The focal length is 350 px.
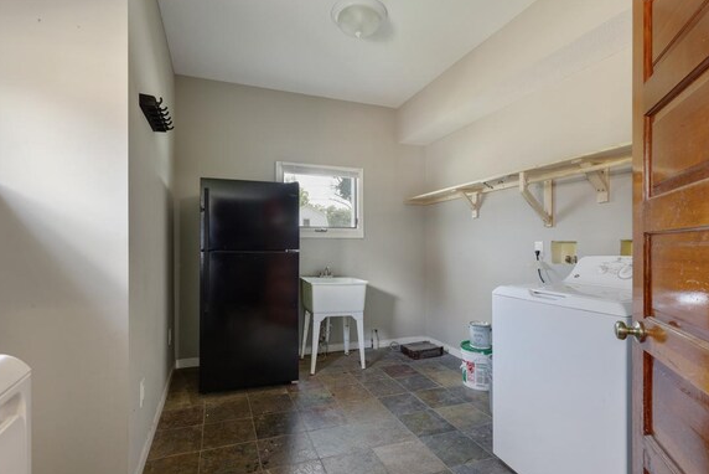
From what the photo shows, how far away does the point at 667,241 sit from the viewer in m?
0.79

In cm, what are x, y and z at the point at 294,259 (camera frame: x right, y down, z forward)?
(-47, 18, 268)

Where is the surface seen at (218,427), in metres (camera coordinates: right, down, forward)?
(-0.82, 1.15, 2.05)

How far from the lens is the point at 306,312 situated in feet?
10.6

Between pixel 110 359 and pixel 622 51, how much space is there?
298cm

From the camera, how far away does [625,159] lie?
194 centimetres

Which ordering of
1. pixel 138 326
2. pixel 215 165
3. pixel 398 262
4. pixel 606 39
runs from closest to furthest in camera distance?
pixel 138 326, pixel 606 39, pixel 215 165, pixel 398 262

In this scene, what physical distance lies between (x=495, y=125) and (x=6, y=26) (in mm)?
3030

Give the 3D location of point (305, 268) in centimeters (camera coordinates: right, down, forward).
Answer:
(-49, 32, 345)

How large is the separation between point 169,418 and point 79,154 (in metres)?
1.66

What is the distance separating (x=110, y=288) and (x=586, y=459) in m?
1.98

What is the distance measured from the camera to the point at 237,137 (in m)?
3.24

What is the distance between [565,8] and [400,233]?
7.56ft

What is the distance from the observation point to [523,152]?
2.74 metres

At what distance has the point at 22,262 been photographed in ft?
4.15

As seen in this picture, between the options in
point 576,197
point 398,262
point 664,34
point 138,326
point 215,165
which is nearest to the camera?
point 664,34

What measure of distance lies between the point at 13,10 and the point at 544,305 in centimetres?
240

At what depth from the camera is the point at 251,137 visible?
328cm

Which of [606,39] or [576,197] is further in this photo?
[576,197]

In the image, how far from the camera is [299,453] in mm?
1810

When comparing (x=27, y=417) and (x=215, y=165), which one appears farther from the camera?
(x=215, y=165)

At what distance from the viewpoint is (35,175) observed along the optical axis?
4.22ft

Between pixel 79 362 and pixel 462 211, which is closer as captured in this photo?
pixel 79 362
